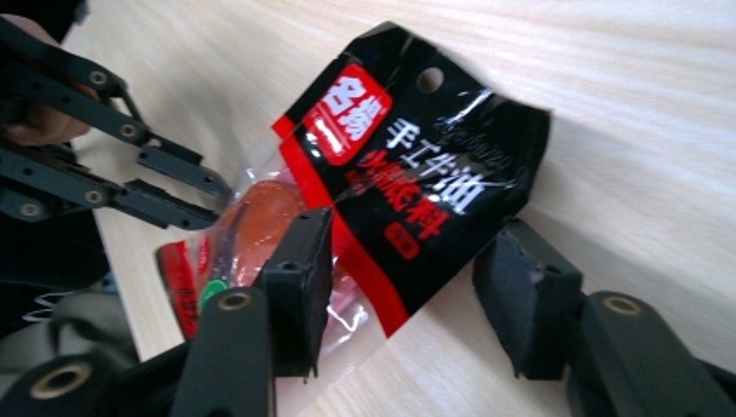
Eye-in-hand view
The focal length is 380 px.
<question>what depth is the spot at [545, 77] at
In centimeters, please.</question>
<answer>11.5 cm</answer>
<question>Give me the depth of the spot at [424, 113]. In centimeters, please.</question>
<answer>10.8 cm</answer>
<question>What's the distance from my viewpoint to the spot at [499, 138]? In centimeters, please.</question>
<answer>9.1 cm</answer>
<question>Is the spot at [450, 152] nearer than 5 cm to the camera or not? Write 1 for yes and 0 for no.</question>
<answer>0</answer>
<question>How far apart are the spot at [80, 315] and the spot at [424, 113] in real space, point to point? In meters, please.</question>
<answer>0.399 m</answer>
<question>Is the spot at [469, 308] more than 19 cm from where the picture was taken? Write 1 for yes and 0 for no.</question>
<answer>0</answer>
